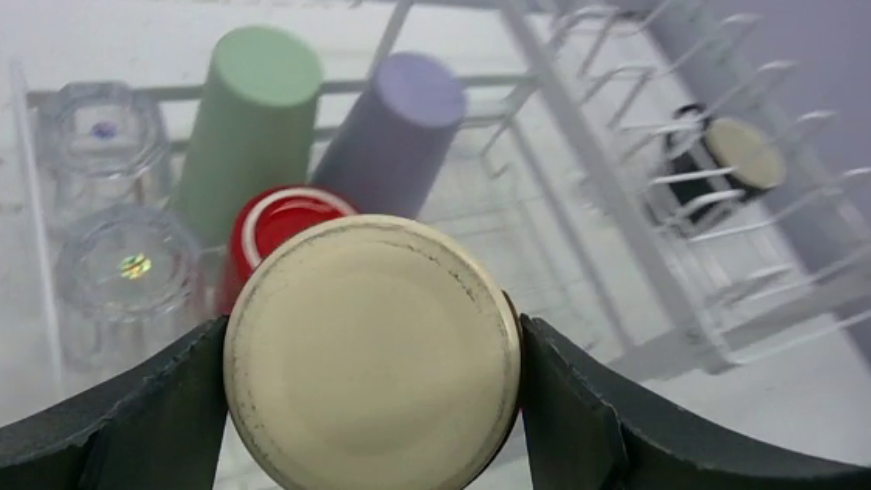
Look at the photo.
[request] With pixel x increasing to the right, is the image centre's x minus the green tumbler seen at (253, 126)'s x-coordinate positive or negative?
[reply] positive
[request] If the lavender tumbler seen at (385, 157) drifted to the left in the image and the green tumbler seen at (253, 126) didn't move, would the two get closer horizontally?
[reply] yes
